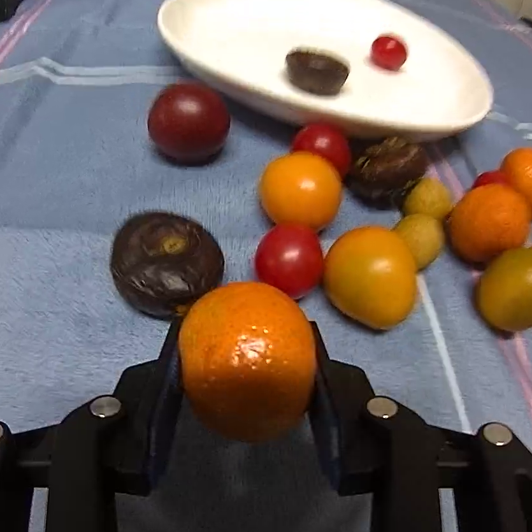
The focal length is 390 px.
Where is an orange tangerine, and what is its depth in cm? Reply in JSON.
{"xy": [248, 373], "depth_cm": 9.2}
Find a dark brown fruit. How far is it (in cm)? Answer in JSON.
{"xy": [318, 71], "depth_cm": 22.6}
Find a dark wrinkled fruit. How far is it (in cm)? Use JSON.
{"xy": [167, 262], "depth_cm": 13.9}
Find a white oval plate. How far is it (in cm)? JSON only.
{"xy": [185, 28], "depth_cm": 26.3}
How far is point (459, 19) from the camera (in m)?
0.450
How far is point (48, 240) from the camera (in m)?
0.161
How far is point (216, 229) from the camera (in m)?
0.177
